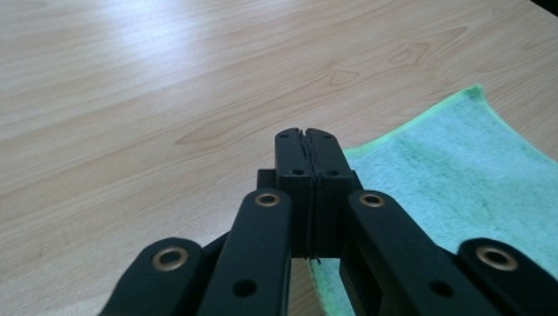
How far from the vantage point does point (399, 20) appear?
309mm

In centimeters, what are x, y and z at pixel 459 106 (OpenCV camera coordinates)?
(14.9, -4.2, 24.4)

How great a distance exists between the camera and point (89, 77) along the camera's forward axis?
20.5cm

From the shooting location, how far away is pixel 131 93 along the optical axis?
20.4 cm

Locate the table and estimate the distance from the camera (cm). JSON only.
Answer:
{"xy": [129, 97], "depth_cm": 20.2}

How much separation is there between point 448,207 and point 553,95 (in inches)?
7.66

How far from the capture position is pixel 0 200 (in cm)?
15.4

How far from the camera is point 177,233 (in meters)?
0.158

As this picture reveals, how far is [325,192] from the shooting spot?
0.284 ft

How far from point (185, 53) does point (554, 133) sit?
12.25 inches

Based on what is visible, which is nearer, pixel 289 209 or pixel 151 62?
pixel 289 209

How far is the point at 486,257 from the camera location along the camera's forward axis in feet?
0.198

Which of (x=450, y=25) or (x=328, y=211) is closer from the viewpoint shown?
(x=328, y=211)

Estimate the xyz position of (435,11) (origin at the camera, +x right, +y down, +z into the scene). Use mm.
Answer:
(175, -164, 330)

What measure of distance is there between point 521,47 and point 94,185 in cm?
41.5

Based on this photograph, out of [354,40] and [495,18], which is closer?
[354,40]

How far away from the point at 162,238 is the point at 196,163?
48mm

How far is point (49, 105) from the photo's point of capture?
0.189 metres
